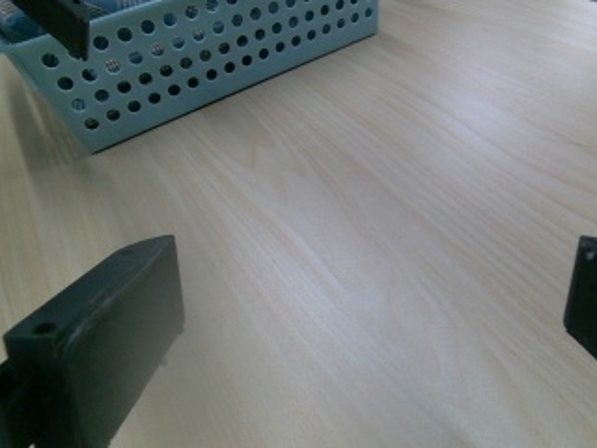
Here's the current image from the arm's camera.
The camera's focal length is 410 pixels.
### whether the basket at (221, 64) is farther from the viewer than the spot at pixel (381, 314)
yes

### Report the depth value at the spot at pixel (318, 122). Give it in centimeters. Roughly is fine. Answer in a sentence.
The distance between the lens and the spot at pixel (318, 122) is 29 cm.

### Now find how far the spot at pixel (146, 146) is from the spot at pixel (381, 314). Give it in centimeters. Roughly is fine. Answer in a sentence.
The actual distance between the spot at pixel (381, 314) and the spot at pixel (146, 146) is close to 21 cm.

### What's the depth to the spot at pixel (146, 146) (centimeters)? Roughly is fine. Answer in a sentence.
The spot at pixel (146, 146) is at a depth of 30 cm.

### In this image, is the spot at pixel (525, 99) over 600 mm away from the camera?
no

